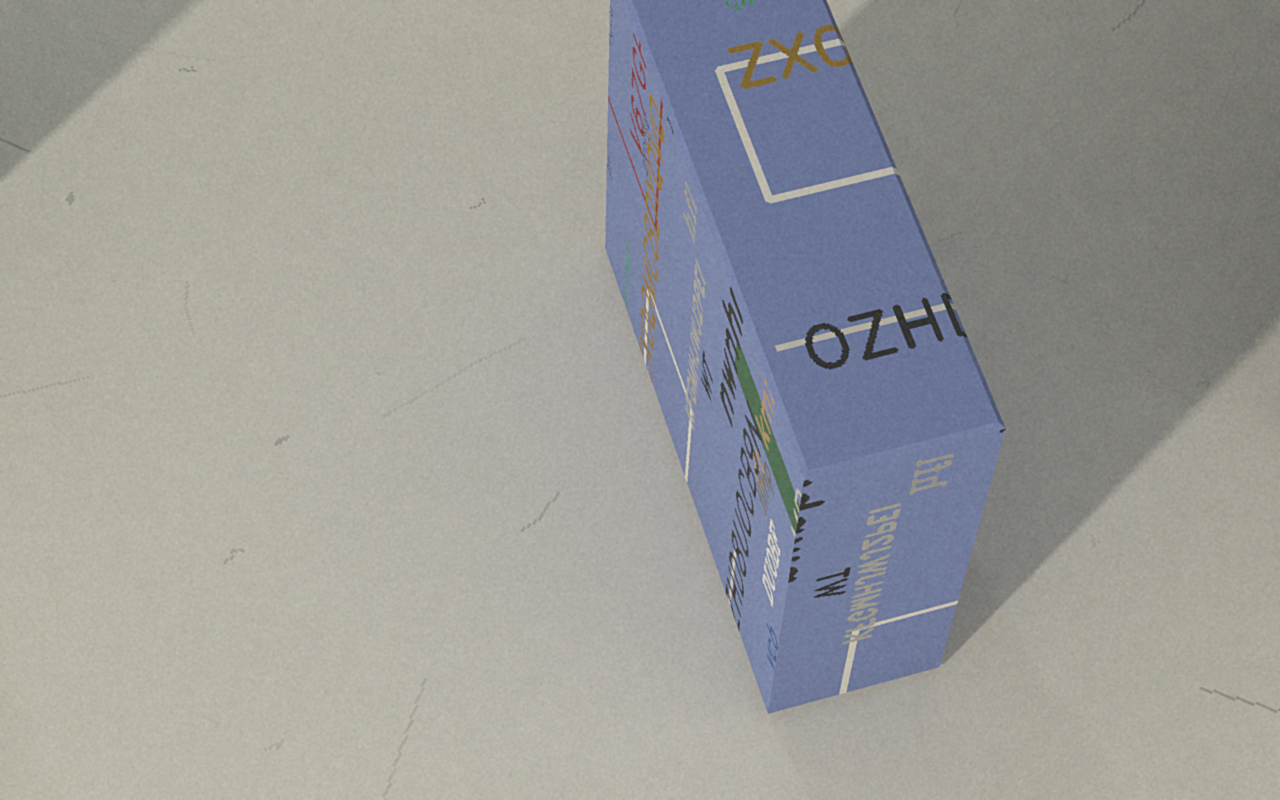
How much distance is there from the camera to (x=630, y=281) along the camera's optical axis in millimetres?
423

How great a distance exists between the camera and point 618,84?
392mm

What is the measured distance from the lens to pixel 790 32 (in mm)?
370

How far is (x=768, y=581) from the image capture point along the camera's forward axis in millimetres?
374

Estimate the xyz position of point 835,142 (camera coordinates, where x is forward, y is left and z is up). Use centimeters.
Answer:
(36.1, -2.6, 3.4)

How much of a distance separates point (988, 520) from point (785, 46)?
3.44 inches

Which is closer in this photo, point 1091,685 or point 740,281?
point 740,281

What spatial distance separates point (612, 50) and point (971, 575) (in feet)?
0.31

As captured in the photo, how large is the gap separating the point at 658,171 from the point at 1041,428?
0.271 ft

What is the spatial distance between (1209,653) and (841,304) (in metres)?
0.10

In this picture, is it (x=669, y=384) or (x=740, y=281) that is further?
(x=669, y=384)

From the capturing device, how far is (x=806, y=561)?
14.08 inches

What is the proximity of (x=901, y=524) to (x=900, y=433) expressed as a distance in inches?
0.81

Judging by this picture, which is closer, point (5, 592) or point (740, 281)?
point (740, 281)

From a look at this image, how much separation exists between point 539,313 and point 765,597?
75mm

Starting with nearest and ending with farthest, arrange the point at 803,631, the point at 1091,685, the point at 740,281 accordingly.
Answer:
the point at 740,281 → the point at 803,631 → the point at 1091,685

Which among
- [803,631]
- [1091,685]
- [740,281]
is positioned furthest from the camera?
[1091,685]

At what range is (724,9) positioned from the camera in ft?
1.22

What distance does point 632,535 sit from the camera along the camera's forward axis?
1.357ft

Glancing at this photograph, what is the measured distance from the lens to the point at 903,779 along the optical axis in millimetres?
395

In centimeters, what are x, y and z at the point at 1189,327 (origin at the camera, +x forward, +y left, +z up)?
(43.4, -8.6, 1.1)

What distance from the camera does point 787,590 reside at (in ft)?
1.19

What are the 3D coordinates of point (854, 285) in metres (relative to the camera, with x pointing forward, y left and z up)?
(0.350, -0.027, 0.015)
